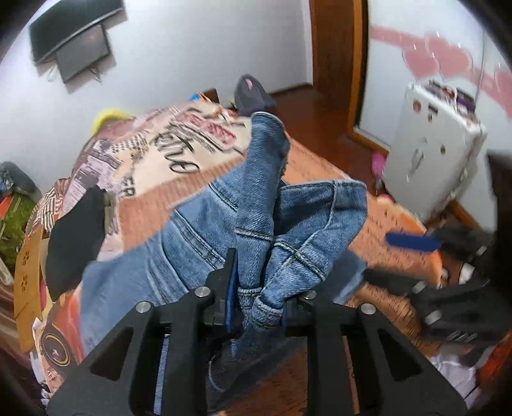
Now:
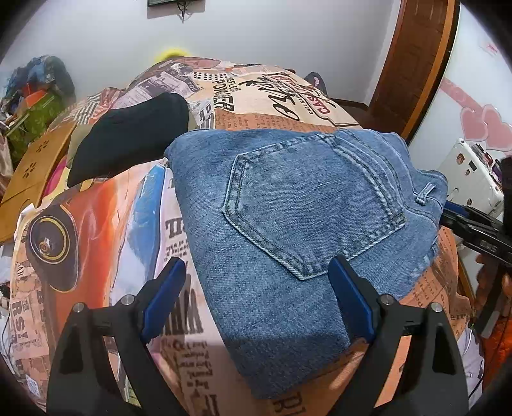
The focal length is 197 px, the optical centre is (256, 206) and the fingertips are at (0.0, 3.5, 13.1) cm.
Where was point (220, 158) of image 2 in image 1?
[92, 299]
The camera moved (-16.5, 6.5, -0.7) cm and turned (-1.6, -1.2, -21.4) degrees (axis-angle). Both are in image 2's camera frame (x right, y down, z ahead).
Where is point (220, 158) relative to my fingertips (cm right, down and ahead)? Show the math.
Same point in image 1: (92, 299)
Lens distortion: too large to triangulate
Depth ≈ 15.3 cm
Right of the camera = (x − centre x) × depth / focal length = (220 − 256) × 15.3 / 197 = -2.8 cm
Down from the camera = (y − centre y) × depth / focal length = (158 − 206) × 15.3 / 197 = -3.7 cm
Offset = (right, down, depth) − fingertips = (-2.8, -3.7, 15.3) − (0.0, 3.5, 13.1) = (-2.8, -7.2, 2.2) cm
Would closing now pinch that exact spot? no
